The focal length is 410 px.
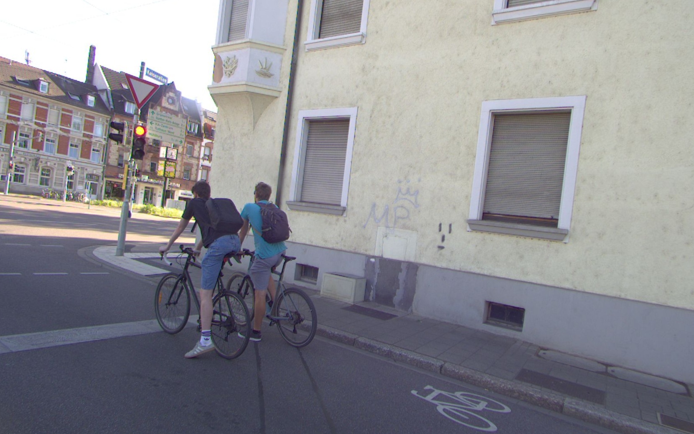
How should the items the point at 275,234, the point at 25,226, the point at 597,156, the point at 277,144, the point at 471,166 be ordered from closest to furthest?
the point at 275,234
the point at 597,156
the point at 471,166
the point at 277,144
the point at 25,226

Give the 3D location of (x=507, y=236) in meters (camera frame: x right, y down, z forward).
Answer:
(2.54, 0.29, 6.37)

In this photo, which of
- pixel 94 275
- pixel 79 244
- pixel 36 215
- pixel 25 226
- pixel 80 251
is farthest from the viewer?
pixel 36 215

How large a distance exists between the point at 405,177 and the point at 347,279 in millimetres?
2060

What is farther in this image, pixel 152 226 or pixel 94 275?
pixel 152 226

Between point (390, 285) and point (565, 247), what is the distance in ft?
9.72

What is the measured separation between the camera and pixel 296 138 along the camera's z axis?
9062 mm

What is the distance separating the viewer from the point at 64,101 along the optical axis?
2052 inches

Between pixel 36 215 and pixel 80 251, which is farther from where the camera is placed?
pixel 36 215

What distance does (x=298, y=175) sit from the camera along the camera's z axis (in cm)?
898

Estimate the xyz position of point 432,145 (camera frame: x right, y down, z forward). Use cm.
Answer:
(152, -120, 719)

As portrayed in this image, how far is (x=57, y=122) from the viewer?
52.1 meters

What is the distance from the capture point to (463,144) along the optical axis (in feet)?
22.5

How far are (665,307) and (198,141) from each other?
2738 inches

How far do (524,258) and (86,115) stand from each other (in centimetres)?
6130

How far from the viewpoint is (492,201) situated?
6700mm

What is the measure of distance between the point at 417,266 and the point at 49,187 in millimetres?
58385

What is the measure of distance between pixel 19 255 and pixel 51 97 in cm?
5252

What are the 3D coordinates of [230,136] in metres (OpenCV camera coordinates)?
(-2.82, -1.88, 10.28)

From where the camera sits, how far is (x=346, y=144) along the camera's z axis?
8.48 meters

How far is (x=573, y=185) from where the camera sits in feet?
19.3

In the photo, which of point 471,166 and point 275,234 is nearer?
point 275,234

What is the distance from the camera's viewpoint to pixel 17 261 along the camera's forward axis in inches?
330
